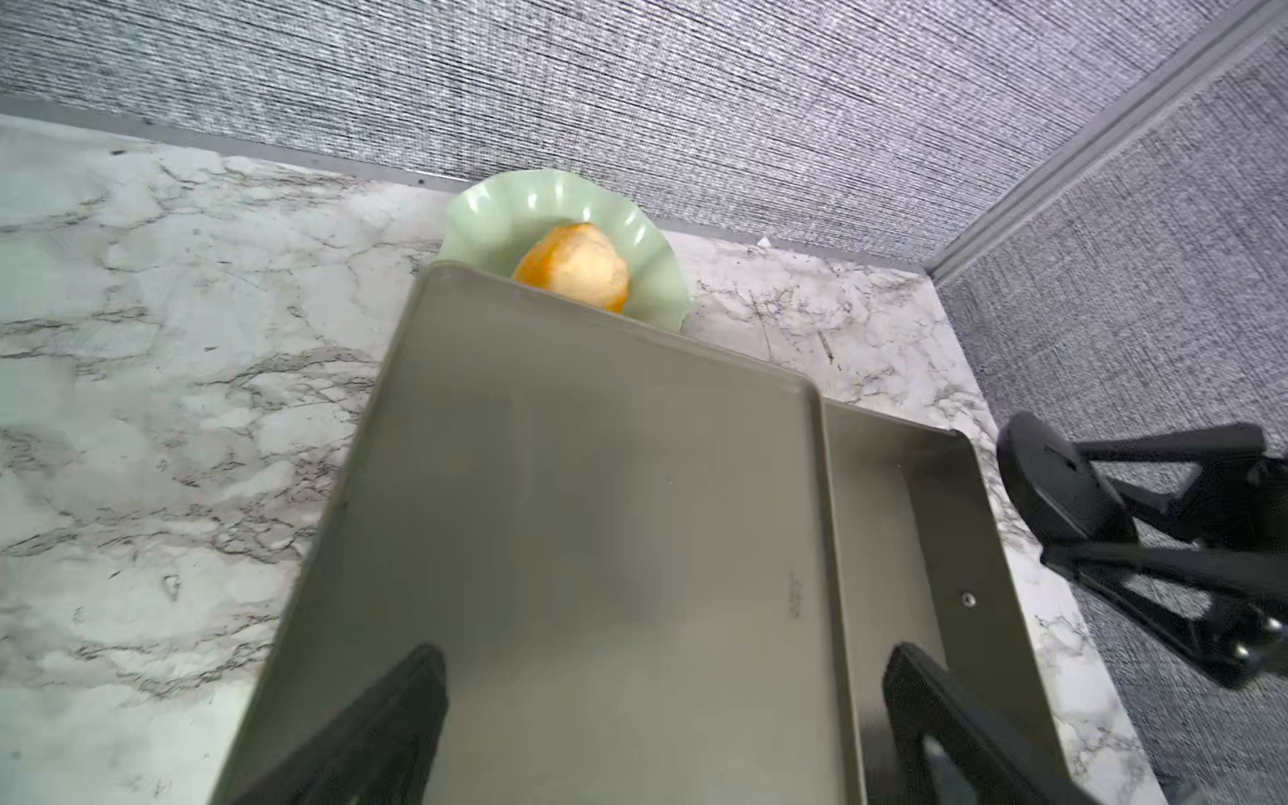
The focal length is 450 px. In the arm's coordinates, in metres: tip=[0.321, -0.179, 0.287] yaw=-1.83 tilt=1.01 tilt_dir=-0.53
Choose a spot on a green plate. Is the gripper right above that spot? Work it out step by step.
Green plate: at (507, 210)
Going straight down, the gripper lands at: (573, 660)
Error right in the picture ≈ -0.053 m
Error up in the picture ≈ 0.345 m
Picture right, in the arm's axes = (cos(yaw), sin(yaw)) = (cos(-1.83), sin(-1.83)) = (-0.256, -0.967)
Picture up, in the arm's axes = (-sin(yaw), cos(yaw)) = (0.967, -0.256)
Move = error right × picture right + error up × picture up = -0.053 × (-0.256, -0.967) + 0.345 × (0.967, -0.256) = (0.347, -0.037) m
Goal = tip + move = (0.321, -0.179) + (0.347, -0.037) = (0.668, -0.216) m
Length of the move = √(0.347² + (-0.037)²) = 0.349 m
Lined up (within 0.02 m)? 0.349 ≥ 0.02, so no
